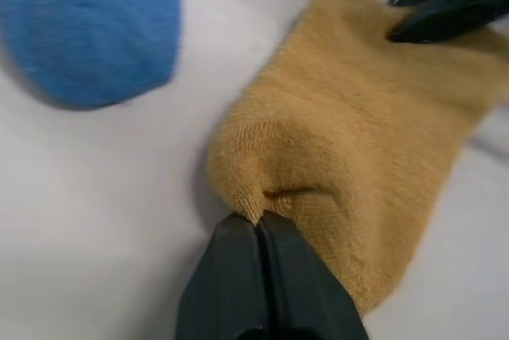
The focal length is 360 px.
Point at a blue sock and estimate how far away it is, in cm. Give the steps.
Location: (93, 39)
Endpoints: (3, 42), (178, 42)
Apparent size = 178 - 3 = 175 px
Actual size ≈ 6.2 cm
Distance = focal length · actual size / apparent size = 360 · 6.2 / 175 = 12.8 cm
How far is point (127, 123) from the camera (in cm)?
11.9
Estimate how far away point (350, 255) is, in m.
0.094
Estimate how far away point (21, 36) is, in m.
0.122
